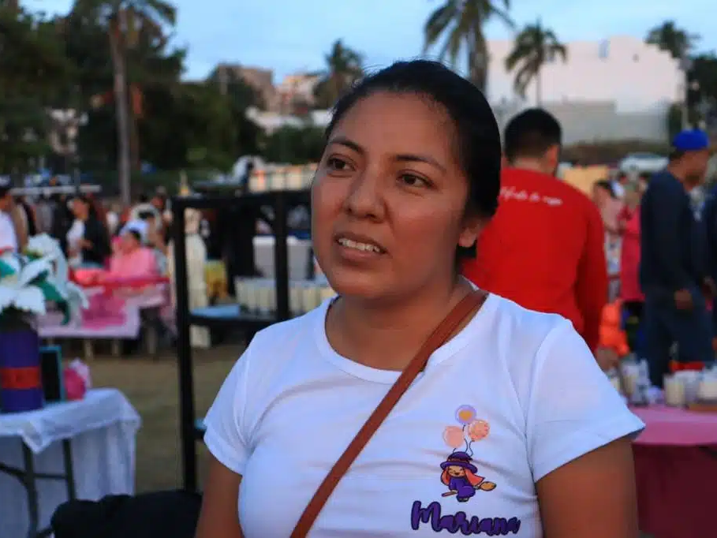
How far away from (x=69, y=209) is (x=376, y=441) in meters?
16.1

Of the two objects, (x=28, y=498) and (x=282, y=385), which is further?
(x=28, y=498)

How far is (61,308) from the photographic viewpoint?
4.64 metres

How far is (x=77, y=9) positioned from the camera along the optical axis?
3615 cm

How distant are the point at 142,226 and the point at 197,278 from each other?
2.93 meters

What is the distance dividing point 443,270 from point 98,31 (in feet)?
149

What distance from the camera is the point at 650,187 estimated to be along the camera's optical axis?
543 cm

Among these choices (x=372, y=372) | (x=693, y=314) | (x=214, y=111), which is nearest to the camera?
(x=372, y=372)

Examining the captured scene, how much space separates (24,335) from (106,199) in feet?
134

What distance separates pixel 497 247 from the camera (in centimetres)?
378

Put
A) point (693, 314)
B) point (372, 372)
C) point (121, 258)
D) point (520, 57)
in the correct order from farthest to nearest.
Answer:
1. point (520, 57)
2. point (121, 258)
3. point (693, 314)
4. point (372, 372)

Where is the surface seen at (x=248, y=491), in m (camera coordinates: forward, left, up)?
(1.68, 0.18, -0.37)

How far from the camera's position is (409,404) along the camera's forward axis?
159 centimetres

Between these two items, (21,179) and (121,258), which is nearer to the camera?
(121,258)

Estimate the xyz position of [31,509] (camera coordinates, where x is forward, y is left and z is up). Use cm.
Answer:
(431, 139, -102)

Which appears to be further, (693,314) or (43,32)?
(43,32)

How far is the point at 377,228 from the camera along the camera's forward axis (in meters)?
1.57

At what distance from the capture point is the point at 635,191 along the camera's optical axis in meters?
12.9

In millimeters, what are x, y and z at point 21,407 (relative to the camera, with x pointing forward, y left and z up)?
(4321, 1430, -588)

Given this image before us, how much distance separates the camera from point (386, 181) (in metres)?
1.60

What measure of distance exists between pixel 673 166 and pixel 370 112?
4.14 metres

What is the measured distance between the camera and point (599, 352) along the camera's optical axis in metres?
4.08

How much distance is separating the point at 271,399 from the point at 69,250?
12759 millimetres
